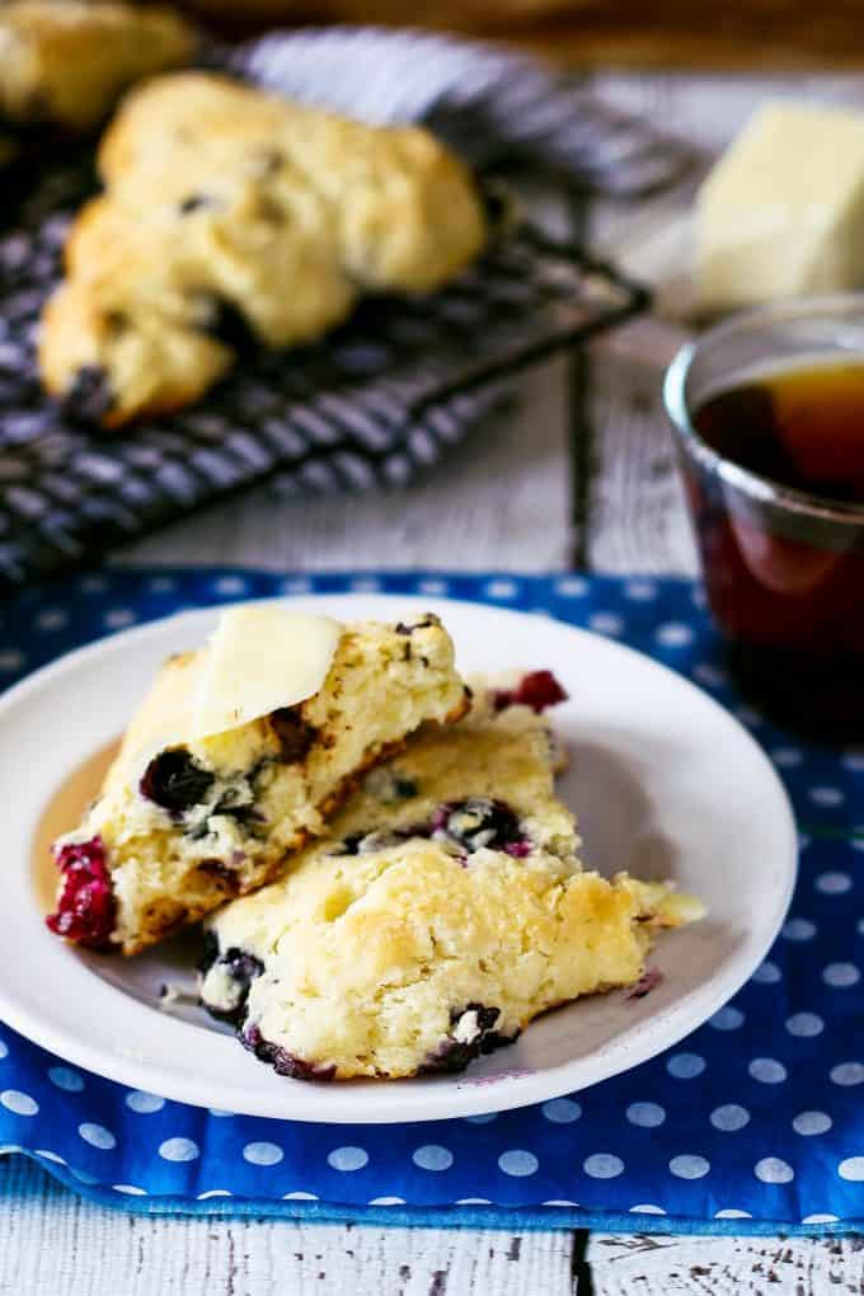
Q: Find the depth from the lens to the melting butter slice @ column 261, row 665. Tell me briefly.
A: I'd say 52.7cm.
